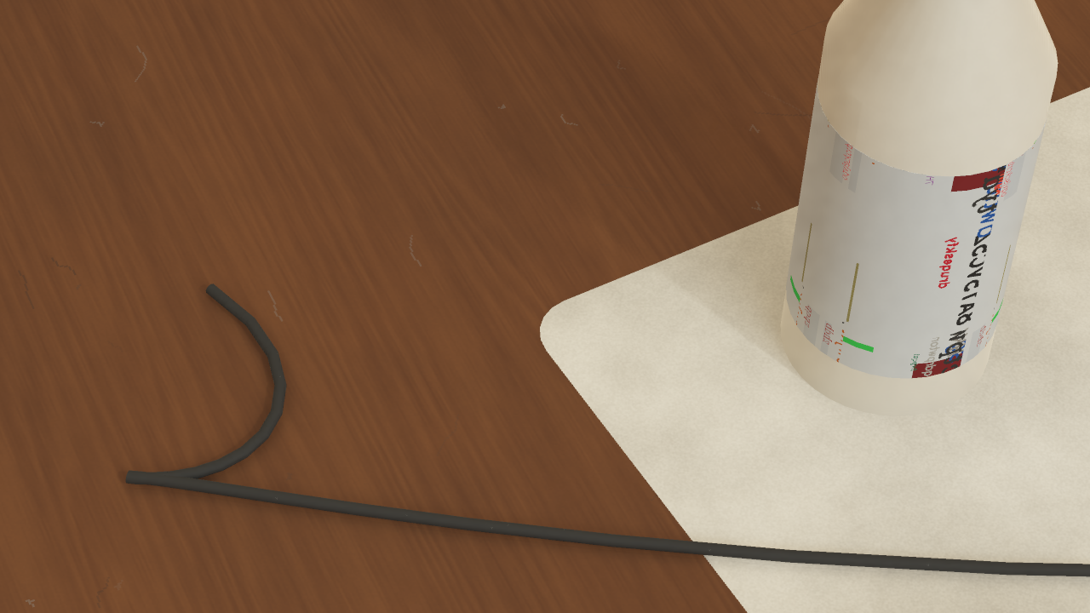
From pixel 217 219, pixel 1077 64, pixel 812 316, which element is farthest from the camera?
pixel 1077 64

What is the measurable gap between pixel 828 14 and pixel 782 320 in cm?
13.0

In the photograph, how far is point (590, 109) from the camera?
783mm

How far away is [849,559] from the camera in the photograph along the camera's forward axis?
0.673 m

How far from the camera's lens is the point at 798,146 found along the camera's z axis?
0.776m

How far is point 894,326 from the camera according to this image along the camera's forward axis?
2.244 ft

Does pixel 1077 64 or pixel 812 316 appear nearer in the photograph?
pixel 812 316

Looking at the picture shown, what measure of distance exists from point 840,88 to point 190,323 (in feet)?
0.621

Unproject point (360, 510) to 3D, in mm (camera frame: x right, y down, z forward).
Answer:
(-46, 51, 678)

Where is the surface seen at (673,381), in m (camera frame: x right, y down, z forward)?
(0.034, 0.020, 0.714)

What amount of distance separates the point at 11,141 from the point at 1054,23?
309mm

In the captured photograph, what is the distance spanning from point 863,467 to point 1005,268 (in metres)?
0.062

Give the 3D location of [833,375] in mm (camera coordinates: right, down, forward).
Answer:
(75, 18, 706)

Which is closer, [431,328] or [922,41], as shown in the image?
[922,41]

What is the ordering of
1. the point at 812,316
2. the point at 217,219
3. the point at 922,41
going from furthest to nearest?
the point at 217,219
the point at 812,316
the point at 922,41

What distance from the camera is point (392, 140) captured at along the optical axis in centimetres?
77.1

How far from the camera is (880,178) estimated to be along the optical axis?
650 millimetres

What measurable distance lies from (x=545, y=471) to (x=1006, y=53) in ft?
0.521

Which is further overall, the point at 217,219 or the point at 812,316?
the point at 217,219

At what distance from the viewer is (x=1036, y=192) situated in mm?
767

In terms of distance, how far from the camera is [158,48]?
2.603 ft

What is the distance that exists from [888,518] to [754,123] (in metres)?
0.145

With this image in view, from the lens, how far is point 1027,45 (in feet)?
2.083
